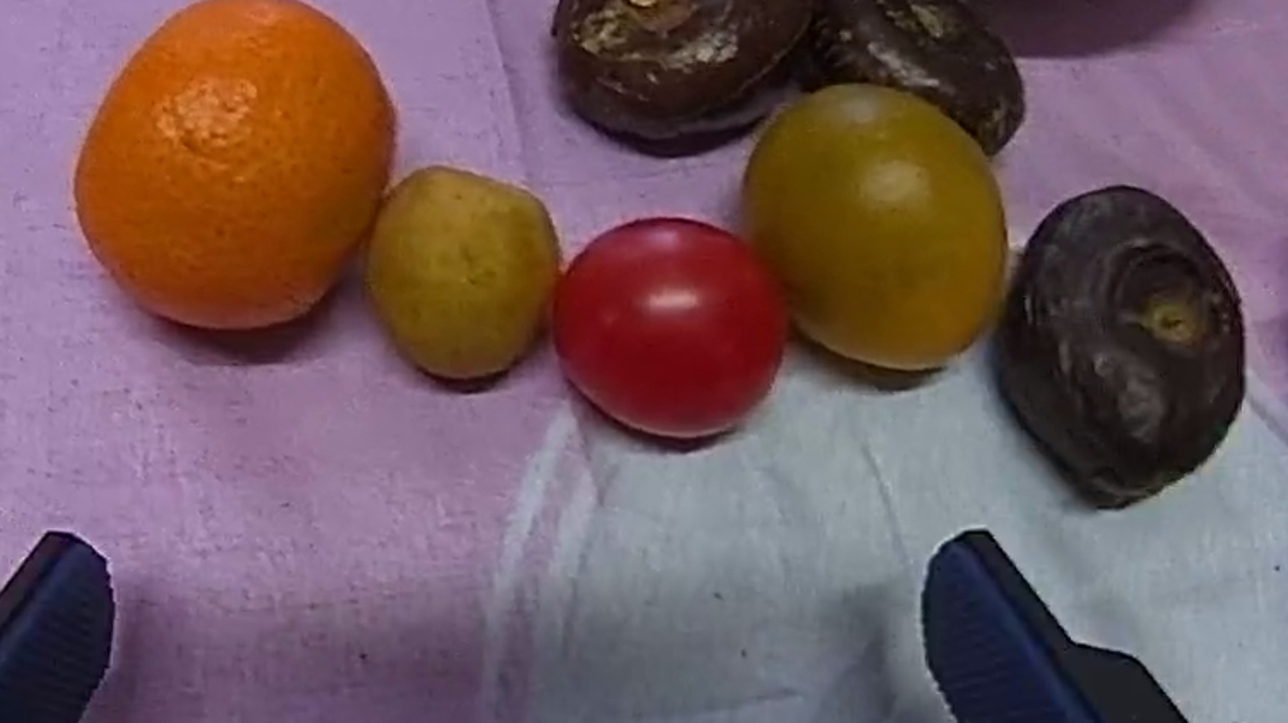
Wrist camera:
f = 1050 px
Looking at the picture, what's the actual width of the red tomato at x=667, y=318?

Around 3.0 cm, I'd say.

